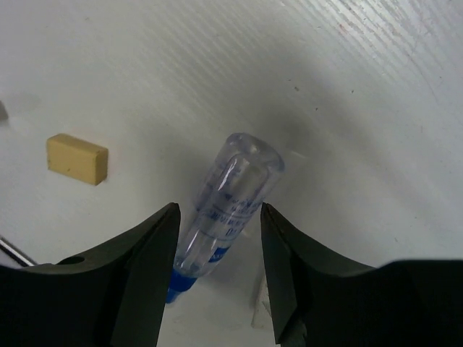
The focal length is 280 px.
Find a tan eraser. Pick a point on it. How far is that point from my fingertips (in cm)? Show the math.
Where the fingertips would meet: pixel (219, 209), depth ≈ 14.9 cm
Tan eraser: pixel (79, 159), depth ≈ 16.6 cm
Ahead = object depth − fingertip depth = 16.6 − 14.9 = 1.7 cm
Right of the fingertips ≈ -8.3 cm
Down from the fingertips ≈ -2.7 cm
Straight-line distance = √(ahead² + right² + down²) = √(1.7² + (-8.3)² + (-2.7)²) = 8.9 cm
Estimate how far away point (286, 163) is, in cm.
15.4
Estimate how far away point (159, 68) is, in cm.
14.5
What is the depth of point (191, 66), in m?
0.14
